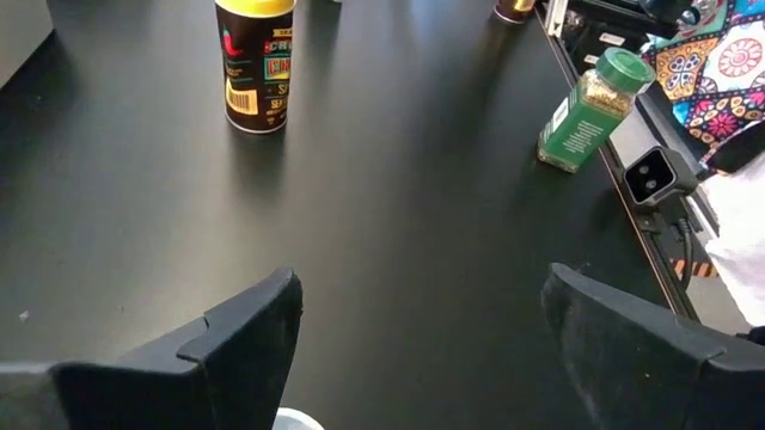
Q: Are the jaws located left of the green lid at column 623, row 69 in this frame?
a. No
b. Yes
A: b
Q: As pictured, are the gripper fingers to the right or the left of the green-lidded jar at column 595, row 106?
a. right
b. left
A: b
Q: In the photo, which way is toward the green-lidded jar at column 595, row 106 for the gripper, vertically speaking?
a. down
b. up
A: b
